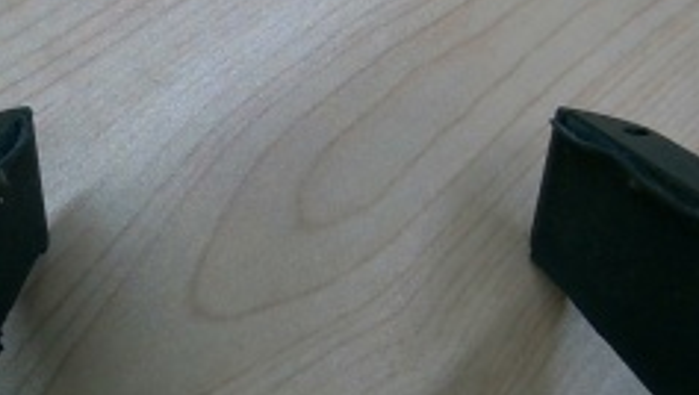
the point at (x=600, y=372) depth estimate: 0.101 m
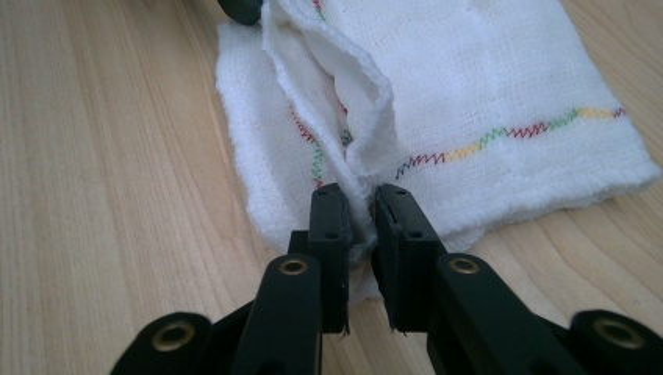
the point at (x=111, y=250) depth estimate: 0.126 m
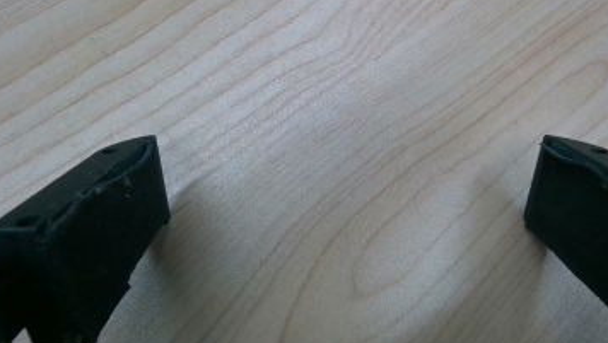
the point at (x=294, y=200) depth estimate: 0.097 m
